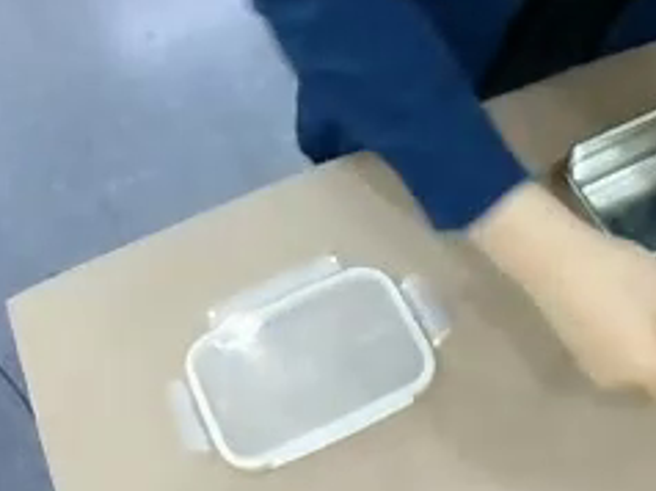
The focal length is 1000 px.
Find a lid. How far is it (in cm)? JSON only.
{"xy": [321, 351], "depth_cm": 80.3}
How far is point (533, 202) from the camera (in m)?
0.690
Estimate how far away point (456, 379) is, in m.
0.790
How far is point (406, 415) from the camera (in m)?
0.776
